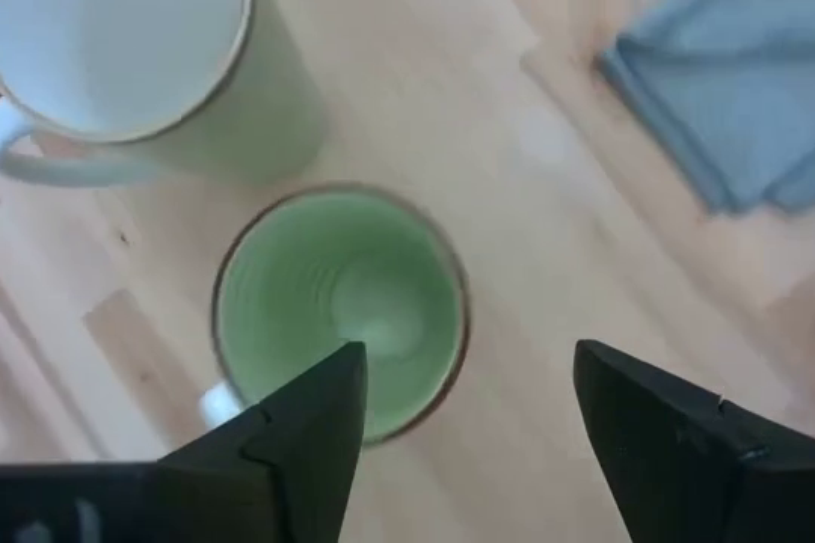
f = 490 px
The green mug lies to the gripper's left.
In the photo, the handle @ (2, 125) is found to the left of the gripper.
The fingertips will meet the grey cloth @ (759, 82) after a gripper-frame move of 18 centimeters right, 6 centimeters up and 21 centimeters forward.
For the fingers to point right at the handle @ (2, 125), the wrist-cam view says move up.
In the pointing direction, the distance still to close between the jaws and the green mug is 14 centimeters.
